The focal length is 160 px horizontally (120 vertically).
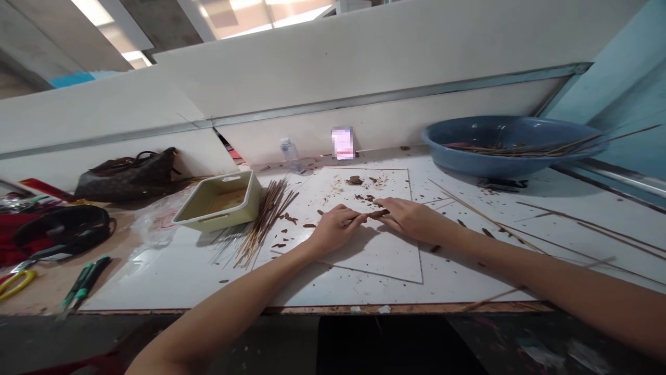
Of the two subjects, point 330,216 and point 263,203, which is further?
point 263,203

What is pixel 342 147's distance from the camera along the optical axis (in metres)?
0.701

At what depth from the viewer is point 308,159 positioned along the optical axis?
80.1 cm

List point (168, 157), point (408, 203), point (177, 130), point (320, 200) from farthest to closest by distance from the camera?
point (168, 157) → point (177, 130) → point (320, 200) → point (408, 203)

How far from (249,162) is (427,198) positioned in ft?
2.705

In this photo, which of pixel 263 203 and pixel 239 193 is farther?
pixel 239 193

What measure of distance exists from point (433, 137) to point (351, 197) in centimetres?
49.1

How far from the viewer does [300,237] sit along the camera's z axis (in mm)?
392

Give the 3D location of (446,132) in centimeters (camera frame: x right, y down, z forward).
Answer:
(45.0, -28.0, 62.0)

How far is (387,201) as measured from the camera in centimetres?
32.5

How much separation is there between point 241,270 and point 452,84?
0.886 metres

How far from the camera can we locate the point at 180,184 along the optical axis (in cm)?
81.5

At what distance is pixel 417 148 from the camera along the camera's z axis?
69.7 cm

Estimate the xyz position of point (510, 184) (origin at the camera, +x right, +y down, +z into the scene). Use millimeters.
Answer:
(487, -9, 433)

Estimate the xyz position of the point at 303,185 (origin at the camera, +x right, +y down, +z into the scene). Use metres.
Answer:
(-0.098, -0.011, 0.602)

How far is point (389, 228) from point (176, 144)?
1.003 m

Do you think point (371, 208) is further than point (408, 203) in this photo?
Yes

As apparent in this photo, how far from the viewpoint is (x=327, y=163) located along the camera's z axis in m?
0.723

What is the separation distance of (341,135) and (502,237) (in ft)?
2.075

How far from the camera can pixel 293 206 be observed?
0.498m

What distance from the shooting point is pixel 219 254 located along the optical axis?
40.1 cm

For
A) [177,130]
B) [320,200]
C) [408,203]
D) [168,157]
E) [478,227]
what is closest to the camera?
[408,203]

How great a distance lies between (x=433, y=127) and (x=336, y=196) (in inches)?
20.36
